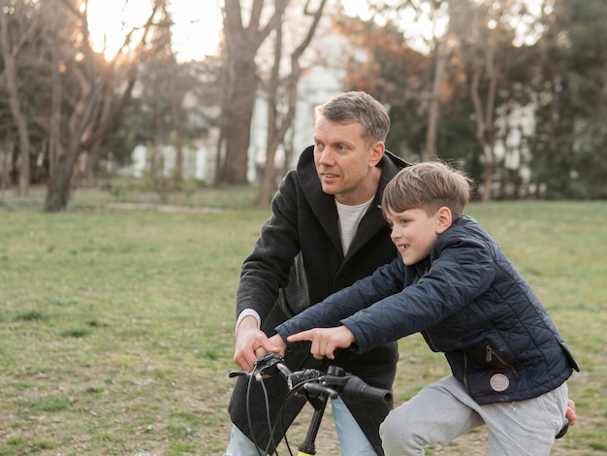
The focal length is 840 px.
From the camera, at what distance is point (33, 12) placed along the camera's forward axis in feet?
76.5

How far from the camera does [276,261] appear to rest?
3.69 m

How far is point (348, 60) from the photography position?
34125mm

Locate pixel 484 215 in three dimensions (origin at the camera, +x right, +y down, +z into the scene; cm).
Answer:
(513, -34, 2381)

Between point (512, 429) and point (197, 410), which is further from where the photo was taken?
point (197, 410)

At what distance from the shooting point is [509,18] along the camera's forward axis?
30781mm

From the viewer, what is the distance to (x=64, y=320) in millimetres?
8820

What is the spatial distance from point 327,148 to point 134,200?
948 inches

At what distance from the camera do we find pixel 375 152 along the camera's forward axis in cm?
357

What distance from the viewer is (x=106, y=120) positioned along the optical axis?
21688 millimetres

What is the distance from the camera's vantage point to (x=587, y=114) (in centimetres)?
3181

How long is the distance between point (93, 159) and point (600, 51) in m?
22.4

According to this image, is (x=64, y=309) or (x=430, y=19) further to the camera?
(x=430, y=19)

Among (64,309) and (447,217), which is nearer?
(447,217)

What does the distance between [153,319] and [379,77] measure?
1016 inches

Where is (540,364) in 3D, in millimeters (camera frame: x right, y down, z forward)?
(881, 506, 3119)

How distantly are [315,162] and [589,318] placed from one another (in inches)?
296

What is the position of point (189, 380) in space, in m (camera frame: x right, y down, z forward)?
(-0.95, 1.28, 7.02)

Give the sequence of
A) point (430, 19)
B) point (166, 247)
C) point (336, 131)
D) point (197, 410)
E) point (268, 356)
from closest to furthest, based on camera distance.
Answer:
point (268, 356) < point (336, 131) < point (197, 410) < point (166, 247) < point (430, 19)

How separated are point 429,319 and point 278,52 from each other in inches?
795

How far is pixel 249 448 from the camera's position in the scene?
3.68 meters

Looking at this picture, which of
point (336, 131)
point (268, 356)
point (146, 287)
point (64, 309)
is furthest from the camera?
point (146, 287)

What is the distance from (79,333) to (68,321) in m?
0.57
